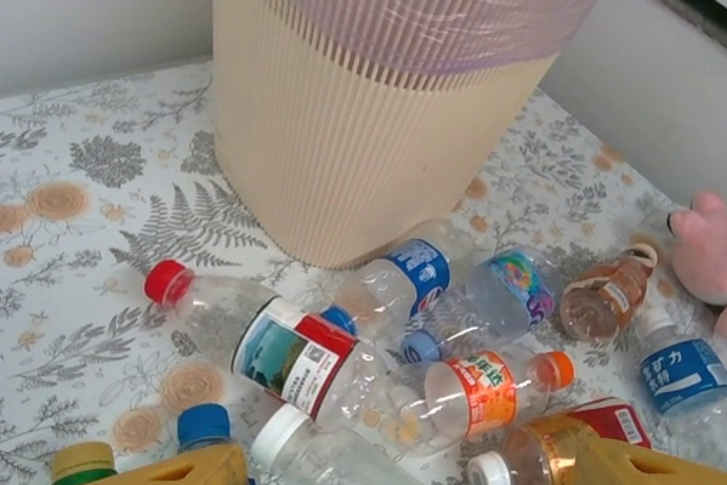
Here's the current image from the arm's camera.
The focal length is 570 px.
**Question:** If you extend the line from the pink plush toy through the bottle at pixel [600, 302] beyond the bottle at pixel [600, 302], does it keep heading right or left horizontally?
**Answer:** left

**Question:** If a robot sorting these two by position mixed up its rule and ordered them right-to-left instead of left-to-right, which comes first, the bottle at pixel [600, 302] or the pink plush toy?
**Answer:** the pink plush toy

